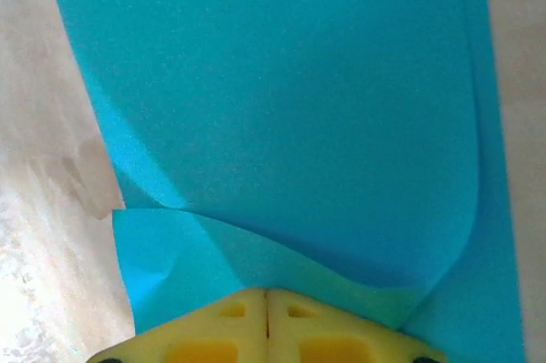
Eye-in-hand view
How far are you from the paper located at (276, 31)? Measure from the fingertips. Tell me briefly. It's 5.7 cm.
